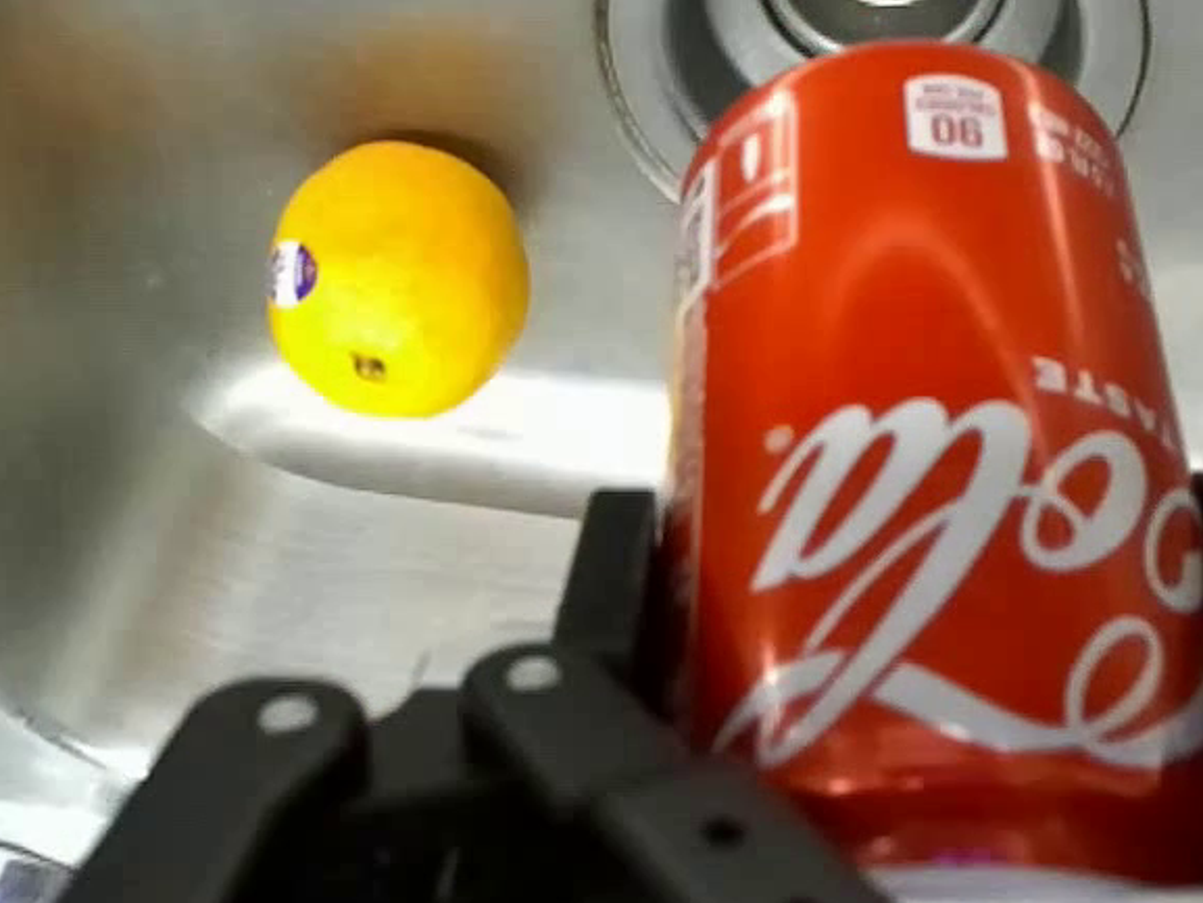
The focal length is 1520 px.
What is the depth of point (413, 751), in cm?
11.8
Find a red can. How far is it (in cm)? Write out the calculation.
Location: (916, 286)
Edge pixels: (666, 540), (1180, 439)
Size in the image = √((1180 − 666)² + (540 − 439)²) = 524 px
True size ≈ 5.0 cm
Depth = focal length × true size ÷ size in the image = 1520 × 5.0 ÷ 524 = 14.5 cm
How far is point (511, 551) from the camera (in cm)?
39.6
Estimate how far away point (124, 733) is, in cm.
35.8
